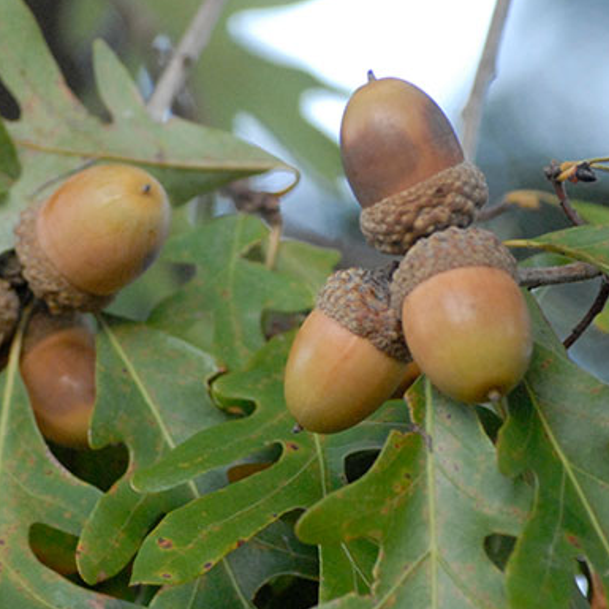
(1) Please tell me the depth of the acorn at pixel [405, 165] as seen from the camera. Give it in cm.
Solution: approx. 21.9 cm
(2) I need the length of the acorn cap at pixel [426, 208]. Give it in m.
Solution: approx. 0.017 m
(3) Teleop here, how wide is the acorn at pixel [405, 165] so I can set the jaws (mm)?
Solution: approx. 15 mm
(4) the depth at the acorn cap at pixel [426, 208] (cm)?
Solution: approx. 21.9 cm
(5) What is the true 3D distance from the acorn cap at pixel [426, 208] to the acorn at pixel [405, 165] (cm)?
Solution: approx. 0.6 cm
